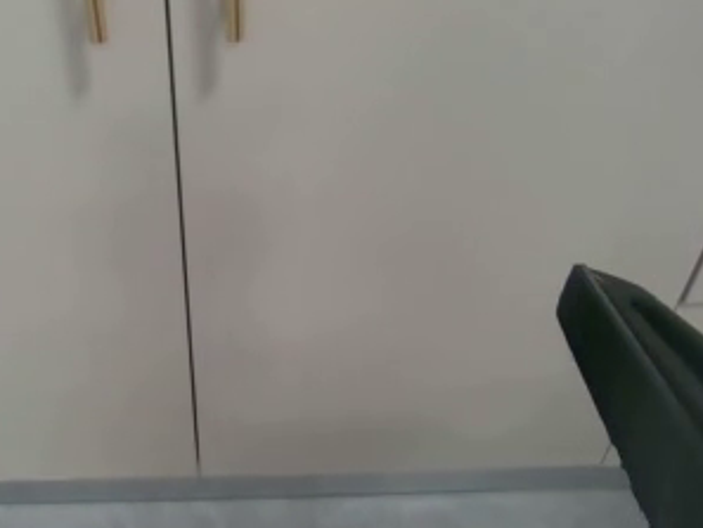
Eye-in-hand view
how far is it the spot at (254, 190) to the spot at (271, 105)
Give it in mm. Format: JSON
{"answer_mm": 63}

Find the depth of the spot at (271, 105). Give it in mm. Format: JSON
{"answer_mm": 506}

Estimate how far the spot at (363, 147) lies from the spot at (69, 195) in the physical scene. Give it in mm. Format: JSON
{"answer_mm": 203}

